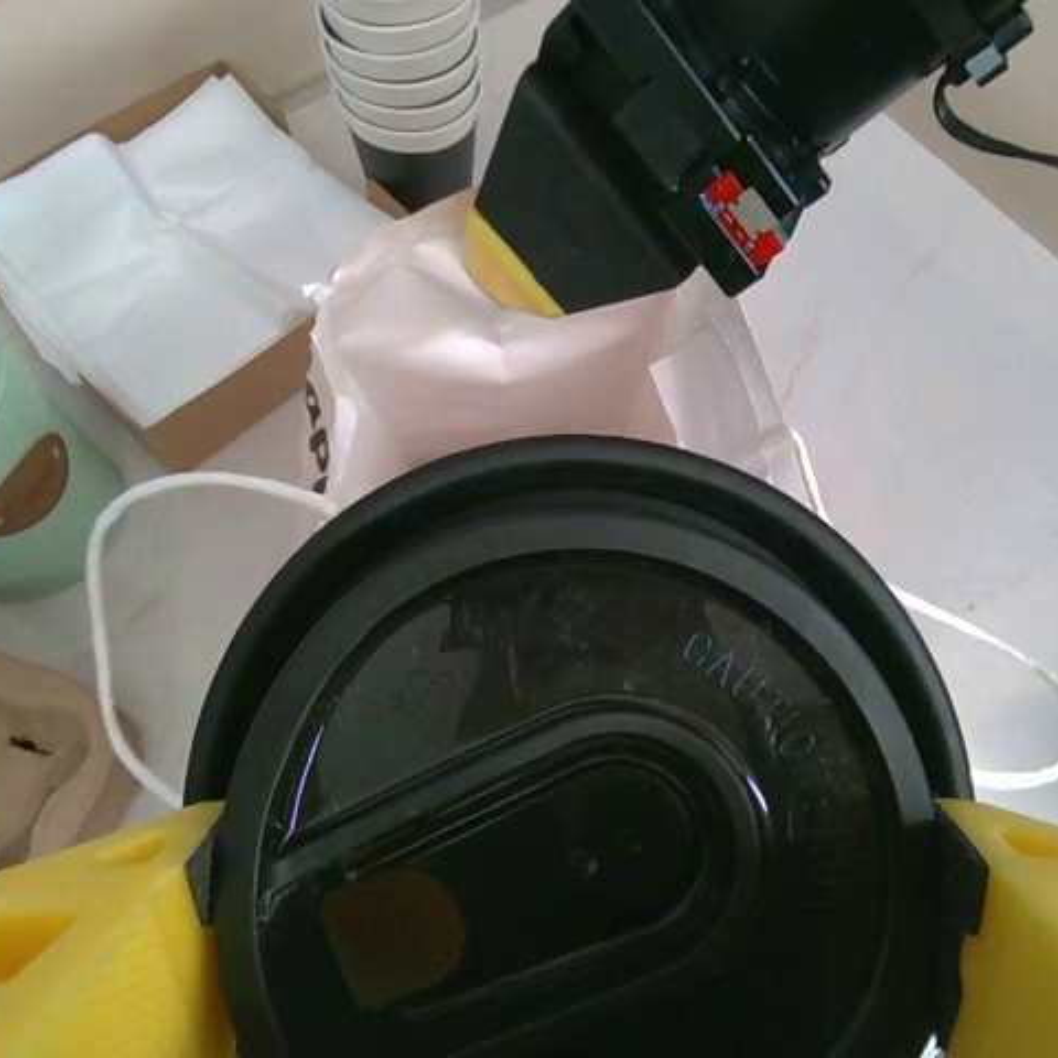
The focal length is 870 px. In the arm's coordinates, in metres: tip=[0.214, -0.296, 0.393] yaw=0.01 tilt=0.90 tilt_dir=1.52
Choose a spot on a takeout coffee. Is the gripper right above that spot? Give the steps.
Takeout coffee: pixel (571, 750)
Going straight down, the gripper lands at: (586, 850)
Gap right in the picture ≈ -0.003 m
Gap up in the picture ≈ 0.009 m
Picture right, in the arm's axes = (cos(yaw), sin(yaw)) = (cos(0.01), sin(0.01)) = (1.000, 0.010)
Picture up, in the arm's axes = (-sin(yaw), cos(yaw)) = (-0.010, 1.000)
Move = gap right * picture right + gap up * picture up = -0.003 * (1.000, 0.010) + 0.009 * (-0.010, 1.000) = (-0.003, 0.009) m
New position = tip + move = (0.214, -0.296) + (-0.003, 0.009) = (0.211, -0.287) m
Distance to move = sqrt((-0.003)^2 + 0.009^2) = 0.009 m
Lined up (within 0.02 m)? 0.009 < 0.02, so yes
